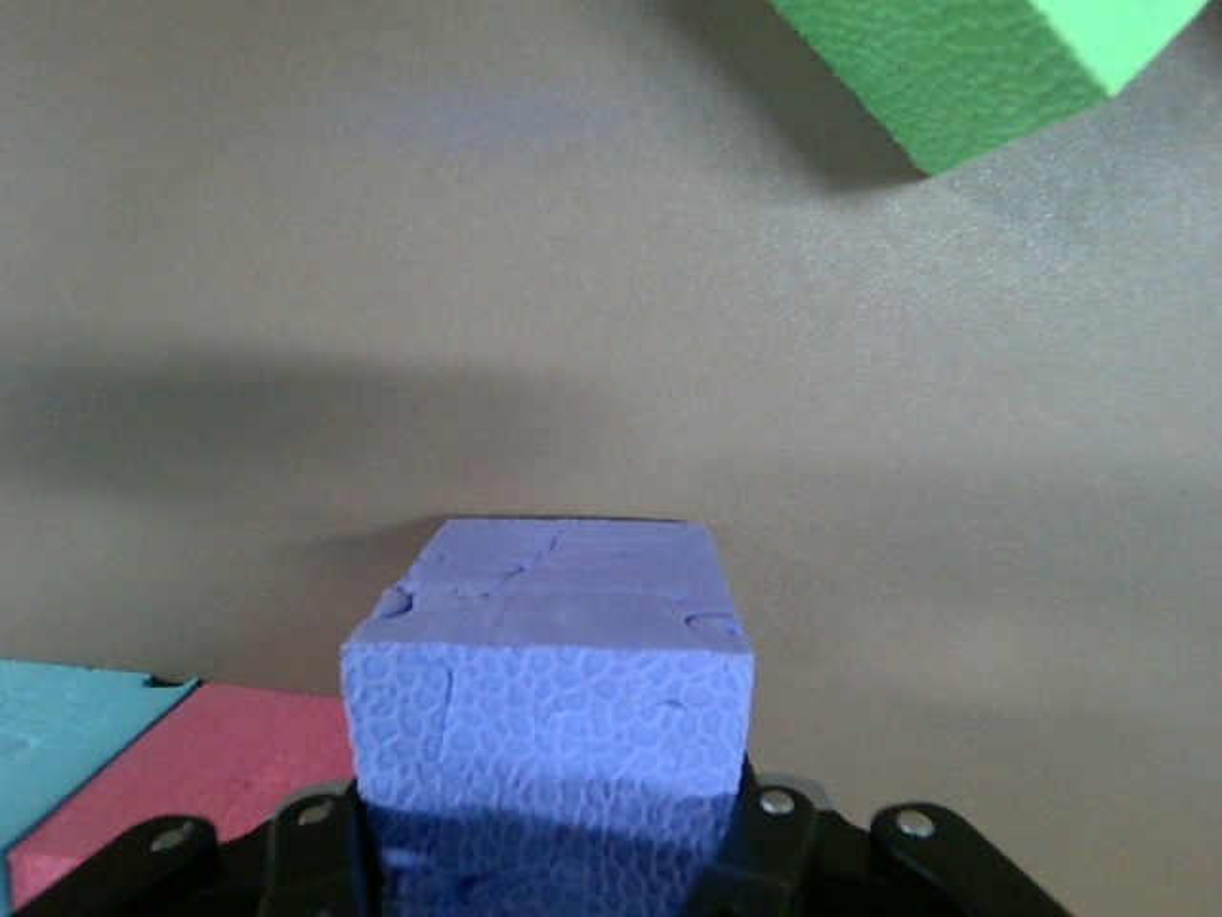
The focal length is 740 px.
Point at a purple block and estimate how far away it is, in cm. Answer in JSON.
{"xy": [548, 679], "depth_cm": 10.3}
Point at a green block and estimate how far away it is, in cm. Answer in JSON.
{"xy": [961, 77], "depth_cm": 12.0}
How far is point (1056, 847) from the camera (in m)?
0.189
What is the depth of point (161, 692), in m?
0.178
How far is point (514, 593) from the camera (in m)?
0.123
